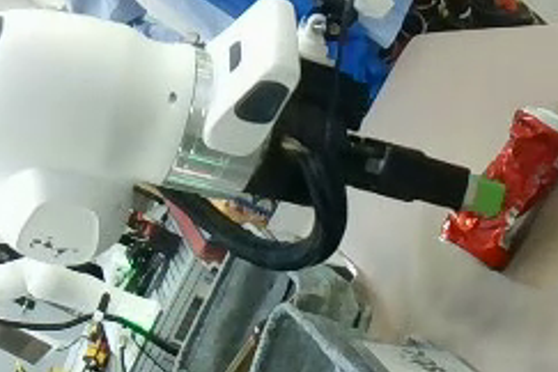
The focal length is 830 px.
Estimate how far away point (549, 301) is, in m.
0.551
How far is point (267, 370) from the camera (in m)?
0.663
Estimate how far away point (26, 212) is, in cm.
43.9
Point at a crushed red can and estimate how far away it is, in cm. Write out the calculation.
Position in the image: (543, 148)
Endpoints: (488, 168), (542, 203)
Size in pixels = √((542 - 488)² + (203 - 168)²) = 64 px
True size ≈ 4.9 cm
Distance from the camera = focal length × true size / size in pixels = 830 × 4.9 / 64 = 63.5 cm
